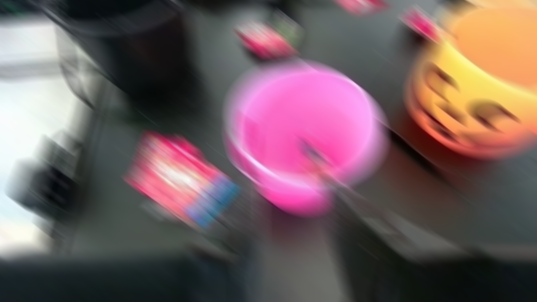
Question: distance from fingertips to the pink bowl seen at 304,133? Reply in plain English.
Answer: The pink bowl seen at 304,133 is located 0.266 m from the end effector's fingertips.

